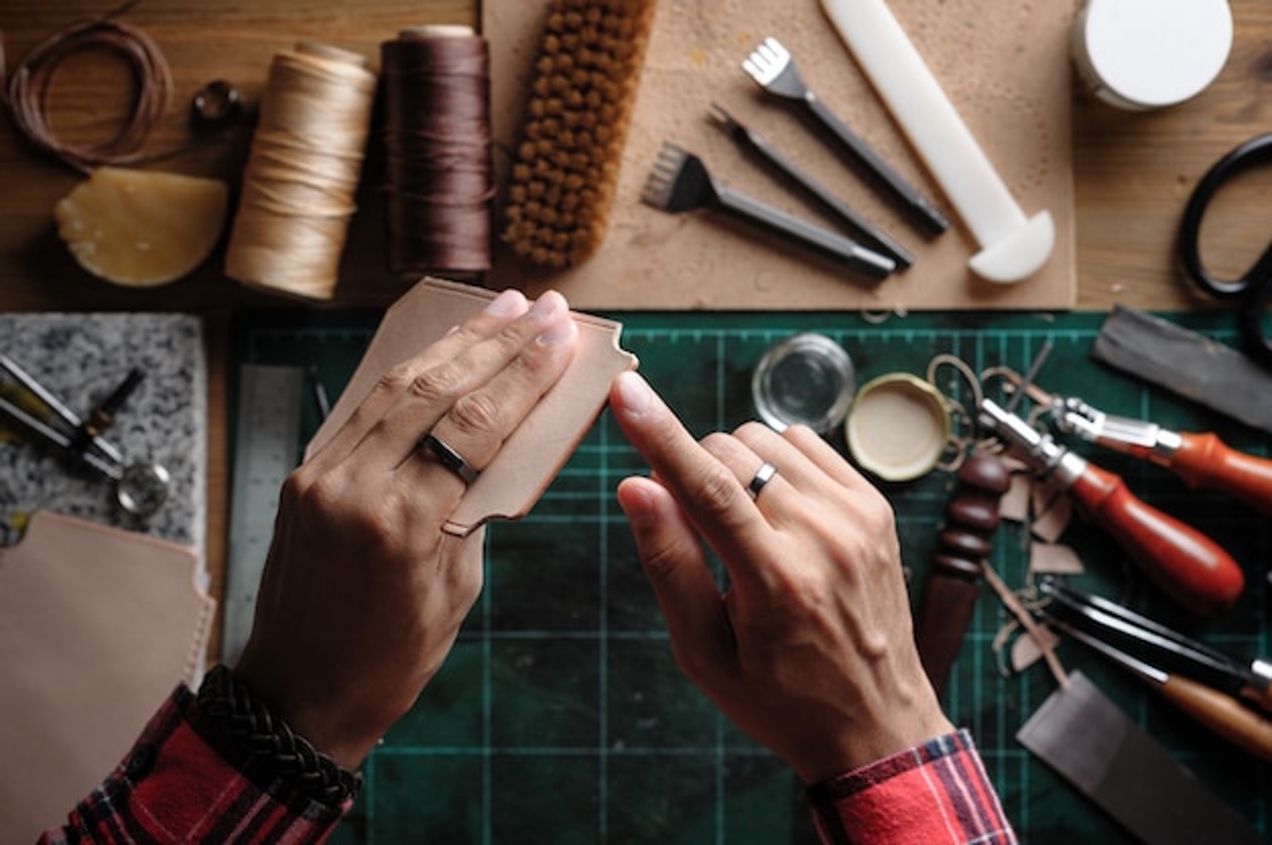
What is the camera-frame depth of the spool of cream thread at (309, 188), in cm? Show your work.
Opposite edges: (330, 45), (275, 291)
True span across the line of sight ≈ 10.3 cm
Apparent span = √((330 − 275)² + (291 − 45)²) = 252 px
Focal length ≈ 1540 px
Depth = focal length × true span / apparent span = 1540 × 10.3 / 252 = 62.9 cm
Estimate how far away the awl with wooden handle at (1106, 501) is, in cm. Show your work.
Opposite edges: (977, 414), (1240, 595)
True span across the line of sight ≈ 13.3 cm
Apparent span = √((1240 − 977)² + (595 − 414)²) = 319 px
Depth = focal length × true span / apparent span = 1540 × 13.3 / 319 = 64.2 cm
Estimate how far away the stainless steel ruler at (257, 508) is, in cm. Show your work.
Opposite edges: (257, 365), (233, 663)
True span across the line of sight ≈ 13.0 cm
Apparent span = √((257 − 233)² + (663 − 365)²) = 299 px
Depth = focal length × true span / apparent span = 1540 × 13.0 / 299 = 67.0 cm
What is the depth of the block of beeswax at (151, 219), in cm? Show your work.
Opposite edges: (54, 218), (224, 218)
True span across the line of sight ≈ 7.3 cm
Apparent span = 224 − 54 = 170 px
Depth = focal length × true span / apparent span = 1540 × 7.3 / 170 = 66.1 cm
